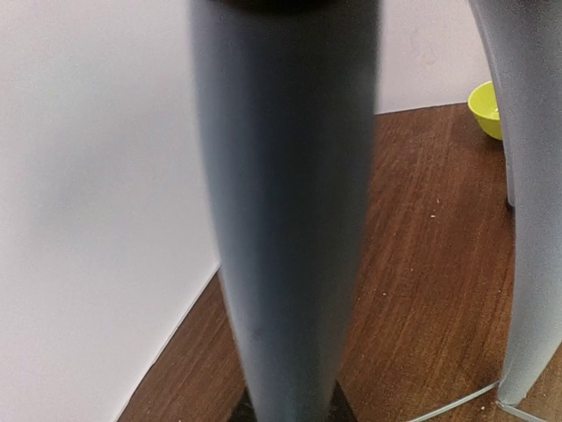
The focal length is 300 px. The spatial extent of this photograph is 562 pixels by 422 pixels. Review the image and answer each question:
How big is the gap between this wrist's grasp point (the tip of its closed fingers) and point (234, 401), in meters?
0.254

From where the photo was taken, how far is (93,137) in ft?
1.206

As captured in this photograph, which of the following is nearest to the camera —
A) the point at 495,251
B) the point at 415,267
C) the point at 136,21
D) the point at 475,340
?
the point at 475,340

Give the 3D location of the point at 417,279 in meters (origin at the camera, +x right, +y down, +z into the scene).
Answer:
(0.128, 0.059, 0.271)

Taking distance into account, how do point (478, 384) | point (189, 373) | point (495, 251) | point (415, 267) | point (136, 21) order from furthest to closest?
point (136, 21)
point (189, 373)
point (415, 267)
point (495, 251)
point (478, 384)

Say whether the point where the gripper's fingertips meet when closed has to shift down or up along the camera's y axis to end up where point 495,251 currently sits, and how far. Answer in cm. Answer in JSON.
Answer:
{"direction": "up", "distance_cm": 2.3}

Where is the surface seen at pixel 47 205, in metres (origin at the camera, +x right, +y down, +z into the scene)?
(-0.346, -0.021, 0.329)

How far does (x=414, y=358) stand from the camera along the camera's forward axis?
22.1 centimetres

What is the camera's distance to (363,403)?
21.7cm

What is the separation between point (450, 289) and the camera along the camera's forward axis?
242 mm

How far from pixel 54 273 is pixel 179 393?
0.251 metres

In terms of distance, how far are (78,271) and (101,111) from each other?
0.244 metres

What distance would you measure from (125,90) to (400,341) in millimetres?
503

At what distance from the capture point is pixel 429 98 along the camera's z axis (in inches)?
20.13

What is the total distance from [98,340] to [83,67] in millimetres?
428

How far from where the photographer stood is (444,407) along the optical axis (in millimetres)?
177

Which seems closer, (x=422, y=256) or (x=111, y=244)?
(x=422, y=256)

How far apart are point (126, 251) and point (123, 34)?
0.360 metres

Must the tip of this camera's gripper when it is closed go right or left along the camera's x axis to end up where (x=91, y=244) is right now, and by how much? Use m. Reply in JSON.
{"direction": "left", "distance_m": 0.295}

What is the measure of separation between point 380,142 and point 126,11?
1.630 feet

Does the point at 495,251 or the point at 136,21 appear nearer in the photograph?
the point at 495,251

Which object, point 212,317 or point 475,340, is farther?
point 212,317

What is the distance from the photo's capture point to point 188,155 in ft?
1.545

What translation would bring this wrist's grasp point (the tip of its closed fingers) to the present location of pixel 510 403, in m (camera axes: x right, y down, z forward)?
(0.161, 0.082, 0.052)

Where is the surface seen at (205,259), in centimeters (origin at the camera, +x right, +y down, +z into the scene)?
(-14.4, 7.0, 49.8)

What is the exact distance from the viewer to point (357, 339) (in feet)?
0.871

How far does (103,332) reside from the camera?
38.0cm
